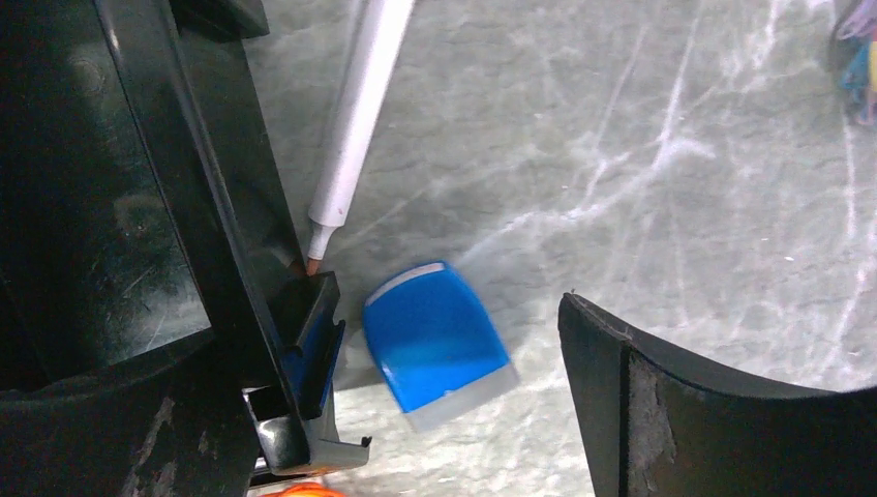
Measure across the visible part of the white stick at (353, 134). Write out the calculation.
Physical size ≈ 1.3 cm
Edge pixels: (334, 128), (370, 139)
Size in pixels = √((370 − 334)² + (139 − 128)²) = 38 px
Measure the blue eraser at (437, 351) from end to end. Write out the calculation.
Physical size ≈ 5.6 cm
Edge pixels: (399, 274), (467, 411)
Size in pixels = √((467 − 399)² + (411 − 274)²) = 153 px
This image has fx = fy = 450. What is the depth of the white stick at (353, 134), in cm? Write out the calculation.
Distance from the camera = focal length × physical size ÷ size in pixels = 450 × 1.3 ÷ 38 = 15.4 cm
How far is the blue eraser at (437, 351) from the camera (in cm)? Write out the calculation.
Distance from the camera = focal length × physical size ÷ size in pixels = 450 × 5.6 ÷ 153 = 16.5 cm
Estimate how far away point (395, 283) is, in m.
0.16
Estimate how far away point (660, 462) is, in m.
0.08
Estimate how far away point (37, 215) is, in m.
0.15
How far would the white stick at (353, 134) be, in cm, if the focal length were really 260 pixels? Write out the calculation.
Distance from the camera = focal length × physical size ÷ size in pixels = 260 × 1.3 ÷ 38 = 8.9 cm
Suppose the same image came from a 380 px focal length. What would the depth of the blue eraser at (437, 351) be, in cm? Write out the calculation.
Distance from the camera = focal length × physical size ÷ size in pixels = 380 × 5.6 ÷ 153 = 13.9 cm
